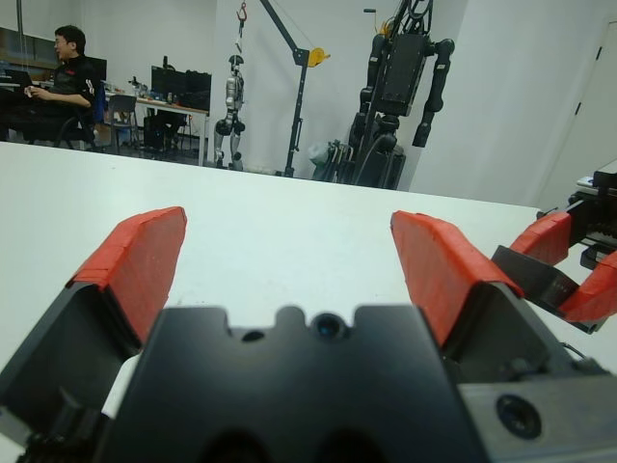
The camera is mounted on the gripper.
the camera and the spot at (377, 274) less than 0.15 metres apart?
no
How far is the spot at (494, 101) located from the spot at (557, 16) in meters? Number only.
0.72
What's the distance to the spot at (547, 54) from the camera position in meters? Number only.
2.11
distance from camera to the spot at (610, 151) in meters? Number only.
1.90
